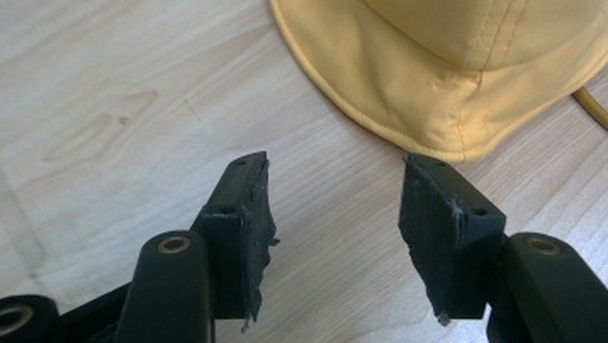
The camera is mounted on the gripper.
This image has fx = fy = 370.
Query: Compute the depth of the spot at (182, 38) in camera coordinates. Roughly is fine.
Result: about 8 inches
Query: the depth at the yellow hat @ (452, 51)? Roughly is fine.
Result: about 5 inches
Query: What distance is the spot at (197, 252) from the camera at? Roughly is fine.
Result: about 3 inches
Query: i need the depth for the spot at (172, 141)
Roughly is fine.
Result: about 7 inches
Query: Give me the depth of the spot at (505, 298). Roughly is fine.
Result: about 3 inches
Query: How far is the spot at (379, 77) from me, looking through this camera? Roughly is fine.
Result: about 6 inches
